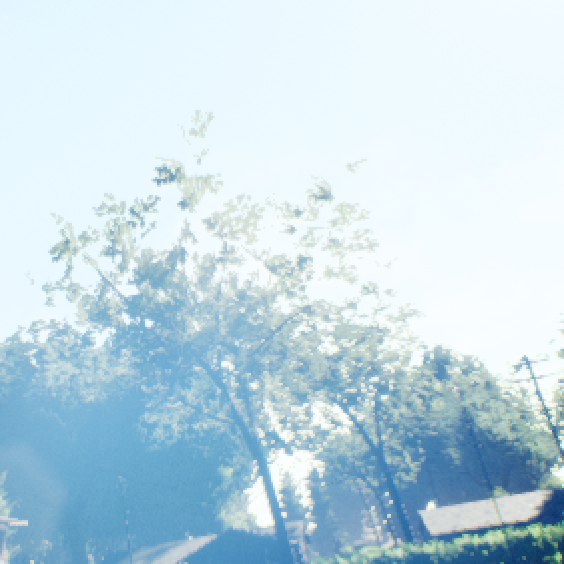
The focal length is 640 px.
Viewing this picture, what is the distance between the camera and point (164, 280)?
28.6 m

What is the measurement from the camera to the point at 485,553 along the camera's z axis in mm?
49192

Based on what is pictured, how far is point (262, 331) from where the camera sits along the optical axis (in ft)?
105

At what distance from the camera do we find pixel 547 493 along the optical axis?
66.9 m

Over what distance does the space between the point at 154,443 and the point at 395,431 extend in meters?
26.9

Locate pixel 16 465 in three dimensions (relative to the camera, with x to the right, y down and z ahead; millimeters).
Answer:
(-31768, 22137, 69712)

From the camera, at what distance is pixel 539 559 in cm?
4763

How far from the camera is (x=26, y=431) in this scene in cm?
7228

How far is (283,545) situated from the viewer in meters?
30.9

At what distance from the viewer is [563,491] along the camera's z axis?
66703 mm

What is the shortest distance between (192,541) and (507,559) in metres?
30.7

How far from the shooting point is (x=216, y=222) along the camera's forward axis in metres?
29.4

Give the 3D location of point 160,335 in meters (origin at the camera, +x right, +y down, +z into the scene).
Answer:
(-6.60, 2.97, 32.72)

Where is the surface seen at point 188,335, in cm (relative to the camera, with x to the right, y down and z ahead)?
(-525, 303, 3360)
